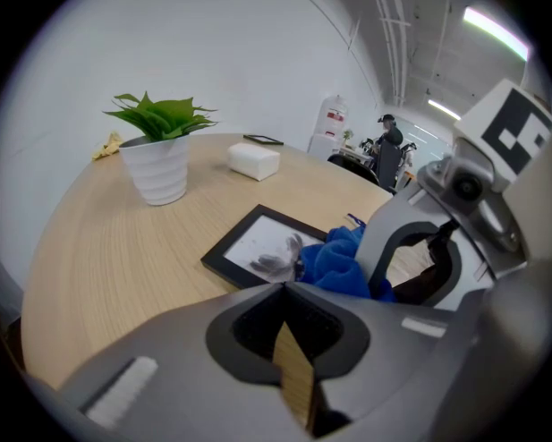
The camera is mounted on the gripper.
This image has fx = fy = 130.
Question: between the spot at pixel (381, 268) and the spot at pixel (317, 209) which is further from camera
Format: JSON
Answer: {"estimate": "spot at pixel (317, 209)"}

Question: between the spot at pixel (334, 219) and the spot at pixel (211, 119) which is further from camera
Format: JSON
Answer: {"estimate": "spot at pixel (211, 119)"}

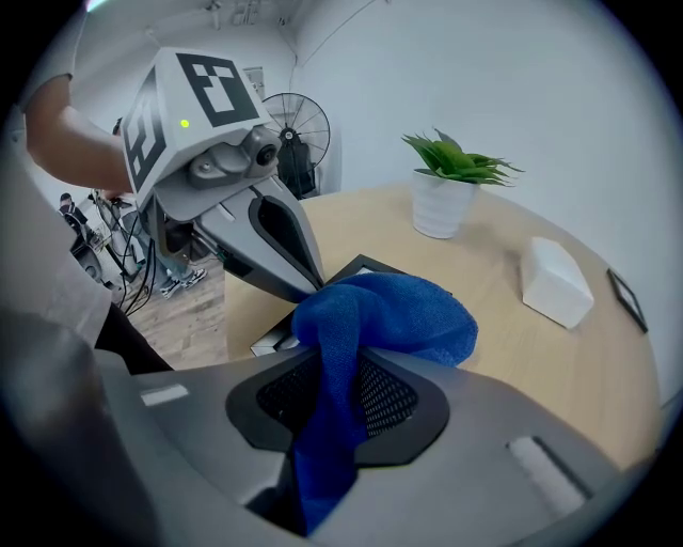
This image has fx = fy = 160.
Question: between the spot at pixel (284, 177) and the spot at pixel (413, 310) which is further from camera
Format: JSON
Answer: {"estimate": "spot at pixel (284, 177)"}

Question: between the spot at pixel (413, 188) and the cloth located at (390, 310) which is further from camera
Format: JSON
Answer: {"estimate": "spot at pixel (413, 188)"}

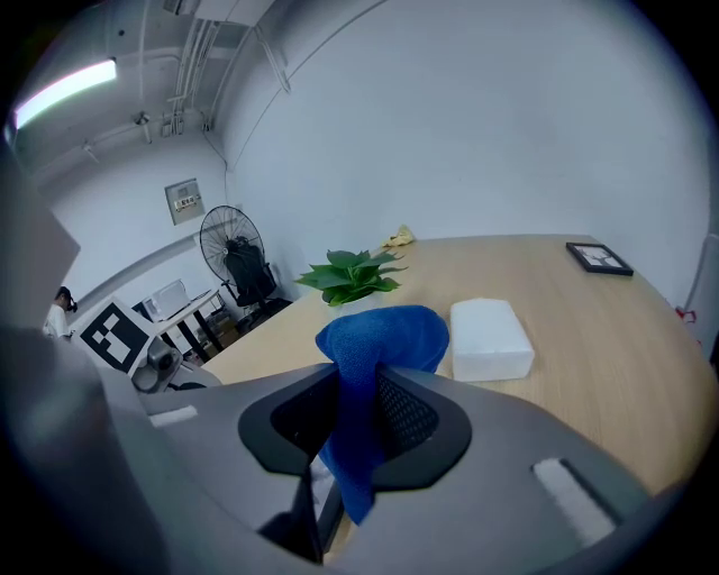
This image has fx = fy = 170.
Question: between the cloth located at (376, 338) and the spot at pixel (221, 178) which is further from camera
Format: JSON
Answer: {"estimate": "spot at pixel (221, 178)"}

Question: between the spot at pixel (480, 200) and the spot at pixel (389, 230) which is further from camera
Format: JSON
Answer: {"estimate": "spot at pixel (389, 230)"}

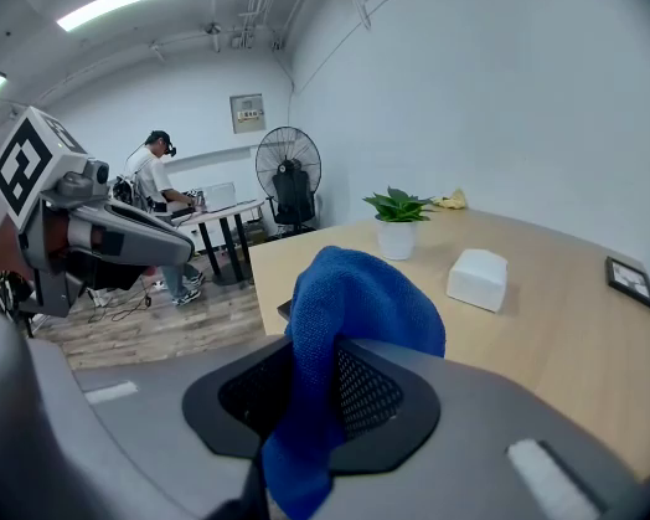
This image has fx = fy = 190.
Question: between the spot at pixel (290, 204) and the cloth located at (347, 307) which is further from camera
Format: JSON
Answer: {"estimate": "spot at pixel (290, 204)"}

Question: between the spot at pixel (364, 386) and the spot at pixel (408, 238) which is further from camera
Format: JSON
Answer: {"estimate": "spot at pixel (408, 238)"}

